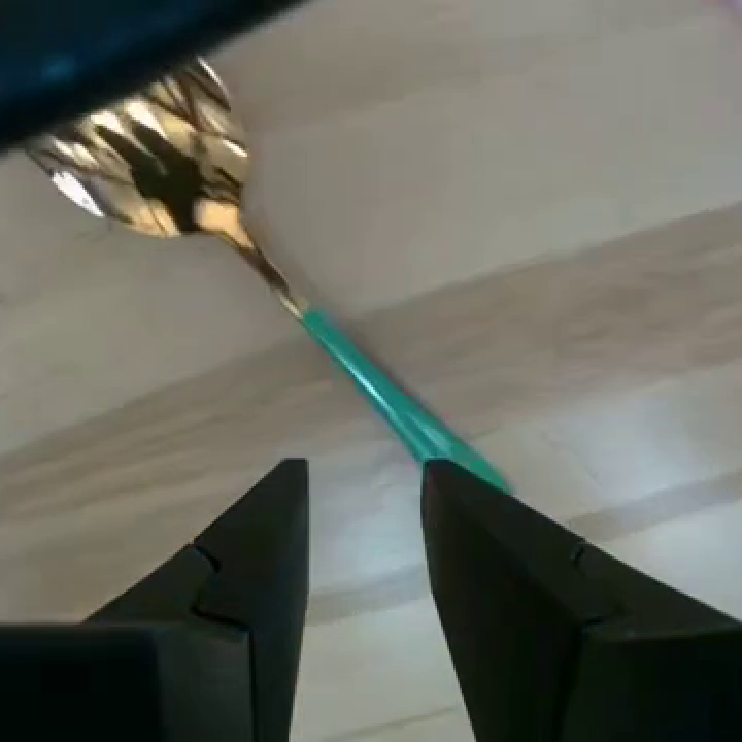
1. Relative to my fingertips, how far to the side is the gold bowl at pixel [157, 157]? Give it in cm. Round it. Don't use digits.
Left: four centimetres.
2. Where along the depth axis is the teal handle at pixel [378, 392], counting from the camera? Give it in cm. Round it. Don't use digits.
Seventeen centimetres.
3. Relative to the claw's center line in the wrist camera, how far up or down is the gold bowl at pixel [157, 157]? Give it in cm. Round it. Don't use digits.
Up: five centimetres.
4. How far forward of the tool tip is the gold bowl at pixel [157, 157], along the tool axis? Give it in cm. Round it. Don't use digits.
Four centimetres.
